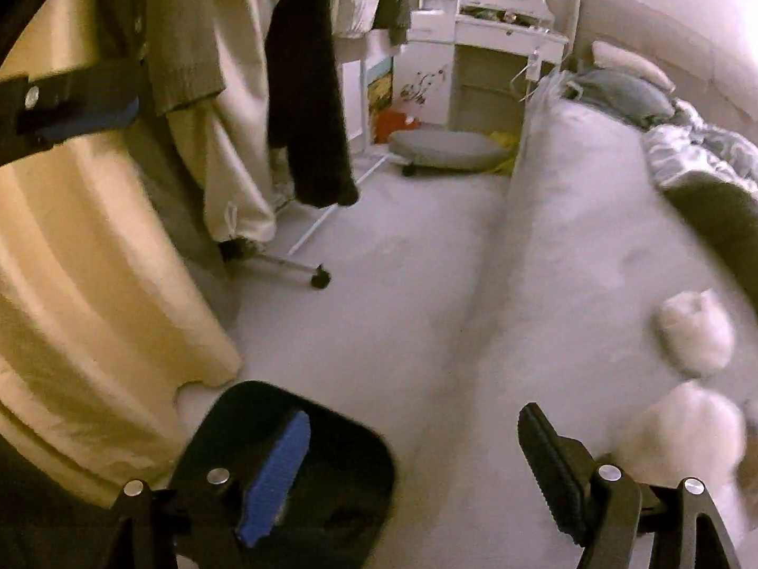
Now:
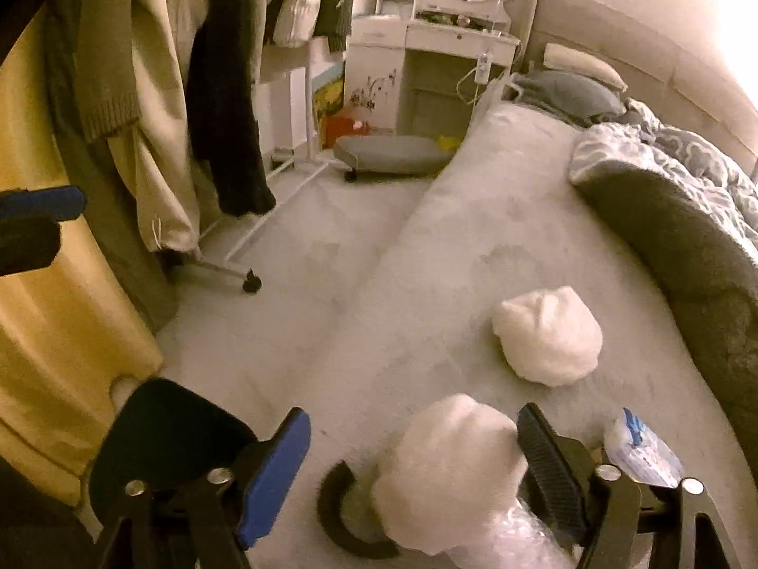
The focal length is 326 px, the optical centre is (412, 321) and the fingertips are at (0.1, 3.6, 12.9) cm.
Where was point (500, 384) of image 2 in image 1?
[671, 375]
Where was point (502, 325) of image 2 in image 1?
[671, 323]
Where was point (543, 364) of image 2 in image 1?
[705, 356]
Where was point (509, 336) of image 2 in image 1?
[680, 332]
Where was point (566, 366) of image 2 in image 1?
[718, 357]
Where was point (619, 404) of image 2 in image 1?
[740, 390]
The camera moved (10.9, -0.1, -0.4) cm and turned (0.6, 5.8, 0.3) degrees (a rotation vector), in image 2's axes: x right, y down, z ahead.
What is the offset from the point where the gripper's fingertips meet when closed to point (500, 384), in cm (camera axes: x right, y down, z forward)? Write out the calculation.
Match in image 1: (671, 375)
Lens distortion: too large to triangulate
Depth by eye ≈ 19.2 cm
Right of the camera ≈ 5.4 cm
Down from the camera ≈ 3.9 cm
Offset = (right, down, depth) - fingertips = (5.4, 3.9, 19.2) - (0.1, 3.6, 12.9) = (5.3, 0.3, 6.3) cm
Would closing now pinch that exact spot? no
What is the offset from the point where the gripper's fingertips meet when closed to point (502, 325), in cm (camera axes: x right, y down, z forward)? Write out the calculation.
Match in image 1: (671, 323)
Lens distortion: too large to triangulate
Depth by eye ≈ 20.0 cm
Right of the camera = (x - centre x) * depth / focal length = (502 - 412) * 20.0 / 326 = 5.5 cm
Down from the camera = (y - centre y) * depth / focal length = (325 - 321) * 20.0 / 326 = 0.2 cm
Offset = (right, down, depth) - fingertips = (5.5, 0.2, 20.0) - (0.1, 3.6, 12.9) = (5.4, -3.4, 7.1) cm
Would closing now pinch that exact spot? no
